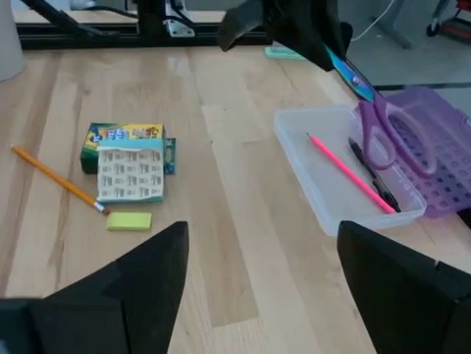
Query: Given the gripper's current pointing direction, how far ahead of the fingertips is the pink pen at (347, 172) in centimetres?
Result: 32.0 centimeters
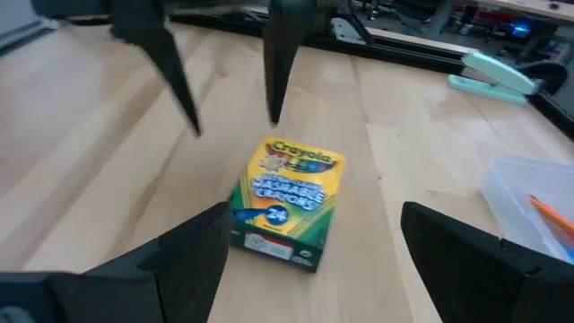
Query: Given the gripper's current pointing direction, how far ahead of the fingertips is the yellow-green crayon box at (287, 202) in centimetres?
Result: 7.8 centimeters
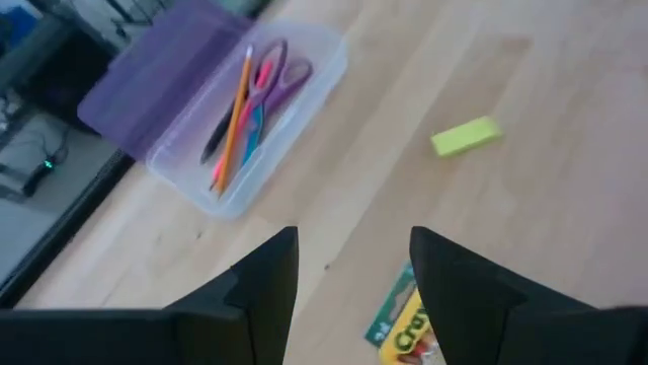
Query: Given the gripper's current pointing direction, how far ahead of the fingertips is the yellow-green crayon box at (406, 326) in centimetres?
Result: 5.6 centimeters
